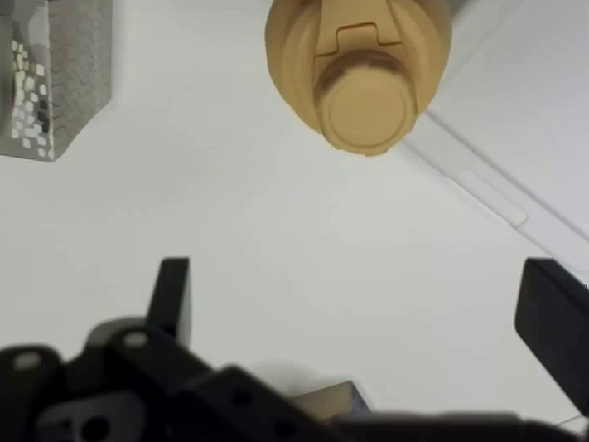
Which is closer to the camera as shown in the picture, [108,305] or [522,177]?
[522,177]

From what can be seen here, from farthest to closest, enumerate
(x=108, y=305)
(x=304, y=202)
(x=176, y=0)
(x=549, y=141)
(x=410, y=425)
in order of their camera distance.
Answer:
1. (x=108, y=305)
2. (x=304, y=202)
3. (x=549, y=141)
4. (x=176, y=0)
5. (x=410, y=425)

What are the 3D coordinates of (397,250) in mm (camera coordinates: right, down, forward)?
(95, 27, 582)

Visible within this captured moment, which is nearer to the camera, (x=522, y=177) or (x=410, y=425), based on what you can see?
(x=410, y=425)

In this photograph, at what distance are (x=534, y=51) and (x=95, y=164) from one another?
0.378 metres

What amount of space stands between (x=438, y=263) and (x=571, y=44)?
21.9 centimetres

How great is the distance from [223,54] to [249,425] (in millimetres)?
443

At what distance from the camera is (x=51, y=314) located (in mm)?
644

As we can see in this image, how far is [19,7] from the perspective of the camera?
35.1 centimetres

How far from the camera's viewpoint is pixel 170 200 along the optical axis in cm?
56.4

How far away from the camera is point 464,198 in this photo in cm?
55.2

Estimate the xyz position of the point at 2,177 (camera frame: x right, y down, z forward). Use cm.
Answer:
(-28.0, -4.1, 55.9)

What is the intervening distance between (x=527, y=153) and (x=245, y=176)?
23.6cm

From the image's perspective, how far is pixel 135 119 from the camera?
524mm

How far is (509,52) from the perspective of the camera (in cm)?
47.3

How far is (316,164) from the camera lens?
1.774 ft

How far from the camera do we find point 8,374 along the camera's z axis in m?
0.099
